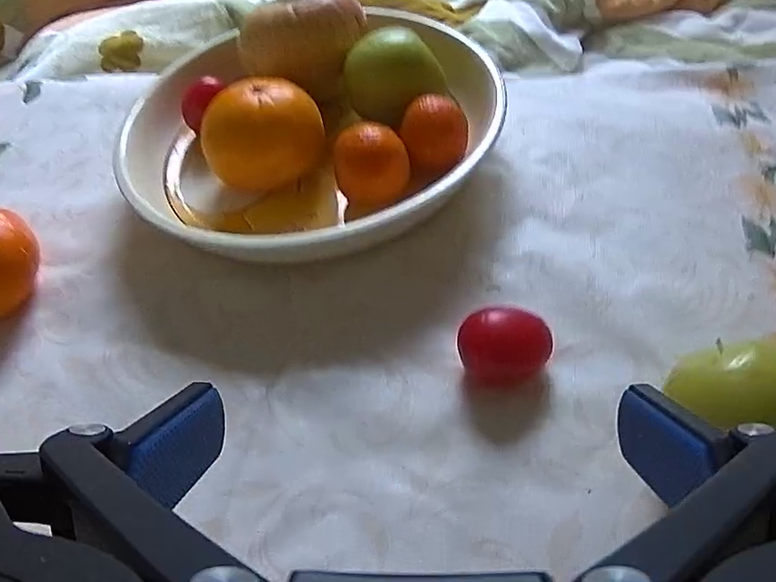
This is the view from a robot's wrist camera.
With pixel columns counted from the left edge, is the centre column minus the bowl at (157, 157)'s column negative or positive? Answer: positive
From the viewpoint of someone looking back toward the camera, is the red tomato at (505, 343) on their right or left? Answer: left
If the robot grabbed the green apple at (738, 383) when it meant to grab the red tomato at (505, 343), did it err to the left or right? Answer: right
